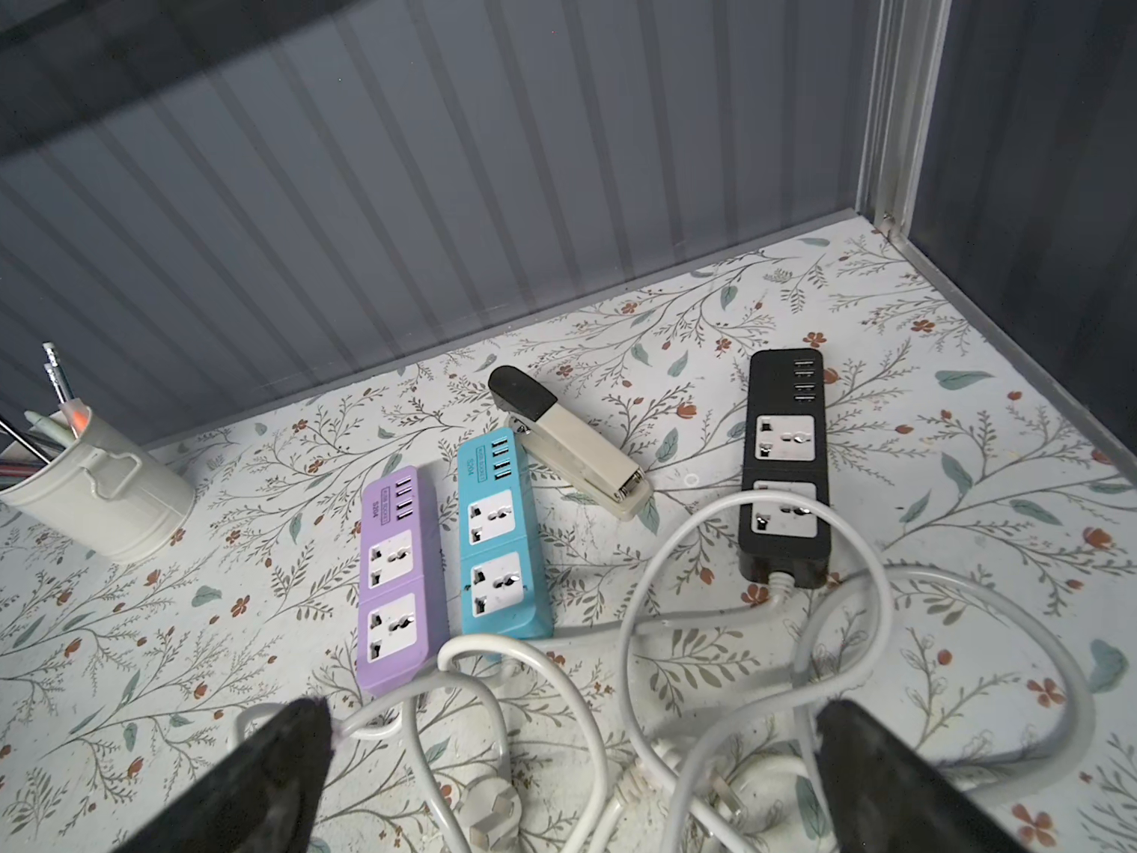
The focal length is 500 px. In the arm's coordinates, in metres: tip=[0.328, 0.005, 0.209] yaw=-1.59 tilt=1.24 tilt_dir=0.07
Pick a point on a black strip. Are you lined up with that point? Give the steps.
Black strip: at (784, 467)
Where the gripper would land, going straight down: (680, 846)
Error right in the picture ≈ 0.085 m
Error up in the picture ≈ 0.176 m
Picture right, in the arm's axes = (cos(yaw), sin(yaw)) = (cos(-1.59), sin(-1.59)) = (-0.019, -1.000)
Picture up, in the arm's axes = (-sin(yaw), cos(yaw)) = (1.000, -0.019)
Move = error right * picture right + error up * picture up = 0.085 * (-0.019, -1.000) + 0.176 * (1.000, -0.019) = (0.174, -0.088) m
Goal = tip + move = (0.328, 0.005) + (0.174, -0.088) = (0.502, -0.083) m
Distance to move = sqrt(0.174^2 + (-0.088)^2) = 0.195 m
Lined up (within 0.02 m)? 0.195 >= 0.02, so no
